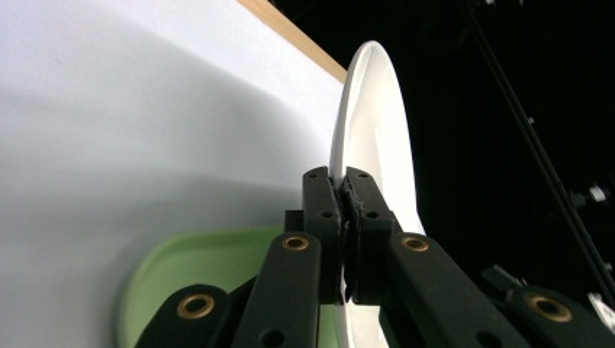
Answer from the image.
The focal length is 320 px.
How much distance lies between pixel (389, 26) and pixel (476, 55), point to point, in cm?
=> Around 41 cm.
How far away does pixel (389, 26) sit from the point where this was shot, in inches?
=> Around 58 in.
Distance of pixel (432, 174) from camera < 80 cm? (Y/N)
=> N.
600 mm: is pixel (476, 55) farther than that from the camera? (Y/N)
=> Y.
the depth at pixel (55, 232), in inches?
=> Around 5 in.
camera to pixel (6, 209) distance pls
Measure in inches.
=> Around 4 in.
